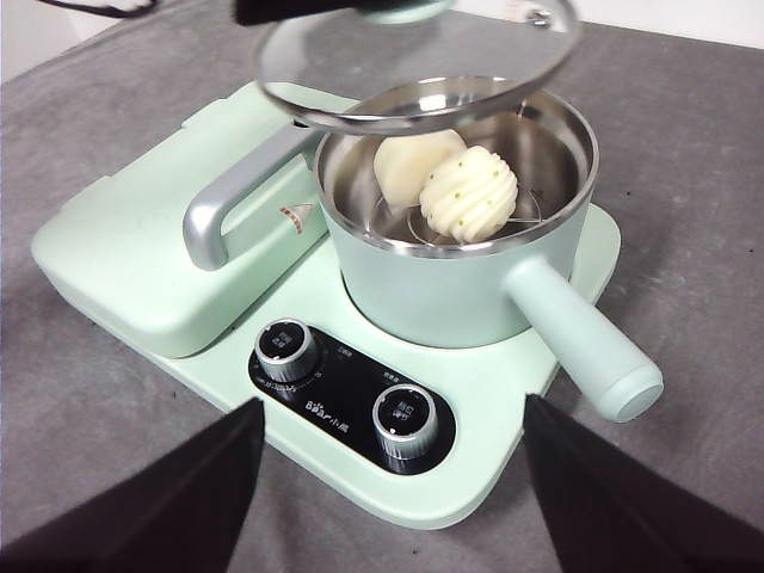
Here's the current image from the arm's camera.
[request] With a tolerance of 42 mm, is the gripper pointed at the smooth block located at (410, 165)?
[reply] yep
[request] With a tolerance of 19 mm, is the gripper pointed at the small steamer located at (461, 275)?
[reply] nope
[request] Robot, how far forward along the tool axis is the smooth block located at (410, 165) from your fingertips?
[reply] 228 mm
